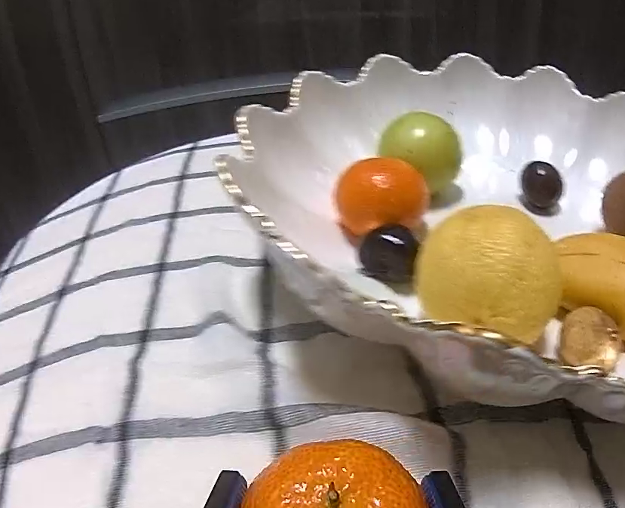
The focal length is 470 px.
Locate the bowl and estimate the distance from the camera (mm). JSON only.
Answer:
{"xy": [490, 101], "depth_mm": 310}

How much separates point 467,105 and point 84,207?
28.8 cm

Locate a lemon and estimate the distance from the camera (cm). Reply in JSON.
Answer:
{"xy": [490, 272], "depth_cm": 14.2}

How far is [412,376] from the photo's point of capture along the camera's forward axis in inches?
6.86

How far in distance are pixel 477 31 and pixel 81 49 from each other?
0.663 metres

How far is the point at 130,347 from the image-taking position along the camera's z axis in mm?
200

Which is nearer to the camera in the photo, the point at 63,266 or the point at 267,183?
the point at 267,183

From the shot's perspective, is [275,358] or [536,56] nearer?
[275,358]

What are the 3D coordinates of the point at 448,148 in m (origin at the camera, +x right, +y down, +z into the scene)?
(0.073, -0.061, 0.246)

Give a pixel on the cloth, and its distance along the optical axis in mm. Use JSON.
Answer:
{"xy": [53, 380], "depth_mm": 187}

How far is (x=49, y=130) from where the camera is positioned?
777mm

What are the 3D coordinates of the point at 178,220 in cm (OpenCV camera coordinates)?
(-8.4, -2.4, 28.6)

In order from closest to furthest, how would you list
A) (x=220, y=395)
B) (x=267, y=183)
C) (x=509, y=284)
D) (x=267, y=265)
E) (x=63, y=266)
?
(x=509, y=284)
(x=220, y=395)
(x=267, y=183)
(x=267, y=265)
(x=63, y=266)

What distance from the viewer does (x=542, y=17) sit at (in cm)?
65.6

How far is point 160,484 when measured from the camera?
0.143 m

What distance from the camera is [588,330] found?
15.1cm

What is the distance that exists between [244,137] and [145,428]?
0.139m

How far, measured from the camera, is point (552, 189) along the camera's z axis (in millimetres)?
244

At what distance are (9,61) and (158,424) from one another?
2.786 ft

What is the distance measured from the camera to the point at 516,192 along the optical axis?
273mm
